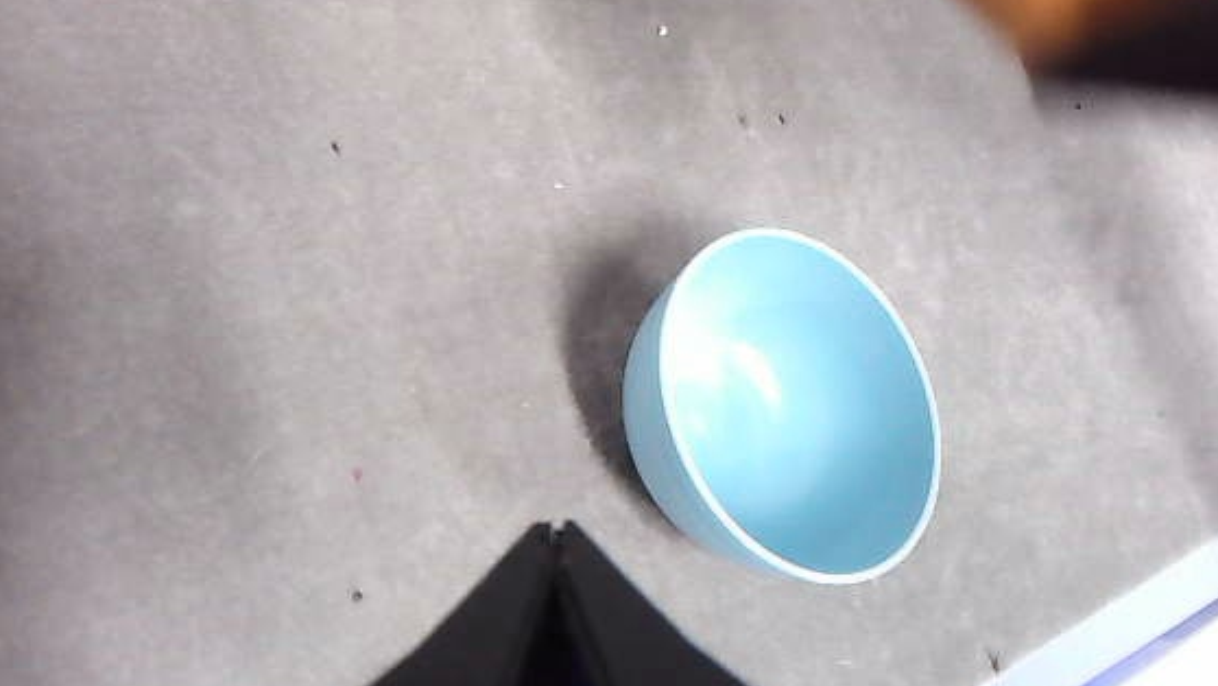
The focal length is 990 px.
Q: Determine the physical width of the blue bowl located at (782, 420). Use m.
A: 0.12m.
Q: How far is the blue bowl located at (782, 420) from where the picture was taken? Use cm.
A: 38cm.
